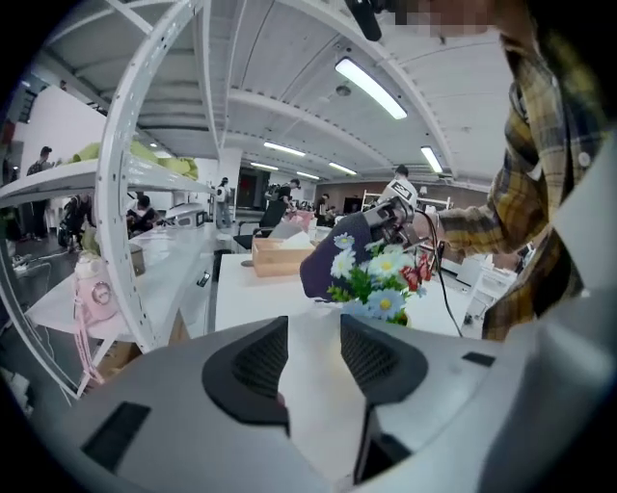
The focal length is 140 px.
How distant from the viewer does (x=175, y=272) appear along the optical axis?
0.487 m

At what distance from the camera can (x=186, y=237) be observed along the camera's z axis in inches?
38.56

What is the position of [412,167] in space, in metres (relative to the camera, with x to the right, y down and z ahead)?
(2.951, -2.334, 3.457)

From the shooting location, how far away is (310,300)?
0.336 meters

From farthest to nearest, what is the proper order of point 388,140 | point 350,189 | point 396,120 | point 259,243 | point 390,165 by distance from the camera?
point 350,189 > point 390,165 > point 388,140 > point 396,120 > point 259,243

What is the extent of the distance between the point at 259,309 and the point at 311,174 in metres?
5.523

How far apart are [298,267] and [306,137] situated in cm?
424.6

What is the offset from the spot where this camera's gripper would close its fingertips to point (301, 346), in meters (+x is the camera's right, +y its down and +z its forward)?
(-0.024, 0.109, 0.100)

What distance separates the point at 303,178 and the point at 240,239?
4070 millimetres

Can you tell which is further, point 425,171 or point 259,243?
point 425,171

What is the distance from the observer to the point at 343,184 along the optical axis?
5.274 meters

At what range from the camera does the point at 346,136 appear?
2968mm

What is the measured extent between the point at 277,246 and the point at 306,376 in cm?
39.1

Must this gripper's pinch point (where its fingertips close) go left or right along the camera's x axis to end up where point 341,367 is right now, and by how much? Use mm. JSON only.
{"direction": "right", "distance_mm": 37}

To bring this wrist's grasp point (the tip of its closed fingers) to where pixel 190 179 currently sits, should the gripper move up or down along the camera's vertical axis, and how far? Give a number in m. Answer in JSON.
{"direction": "up", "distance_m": 0.340}

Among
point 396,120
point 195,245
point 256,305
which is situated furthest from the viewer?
point 396,120

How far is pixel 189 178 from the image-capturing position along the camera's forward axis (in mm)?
479

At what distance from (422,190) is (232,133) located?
5.804 metres

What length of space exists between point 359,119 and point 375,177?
313.6 centimetres

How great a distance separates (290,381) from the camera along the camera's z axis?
5.83 inches

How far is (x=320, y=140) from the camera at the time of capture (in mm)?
3463

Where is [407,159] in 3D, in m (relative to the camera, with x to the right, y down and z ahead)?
(2.750, -2.505, 3.366)

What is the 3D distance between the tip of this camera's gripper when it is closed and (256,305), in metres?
0.226

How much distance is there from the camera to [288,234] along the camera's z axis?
1310 millimetres

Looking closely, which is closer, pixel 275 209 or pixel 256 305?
pixel 256 305

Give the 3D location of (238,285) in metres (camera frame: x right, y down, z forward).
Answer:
(-0.183, 0.099, 0.339)

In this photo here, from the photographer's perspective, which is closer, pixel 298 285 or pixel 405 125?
pixel 298 285
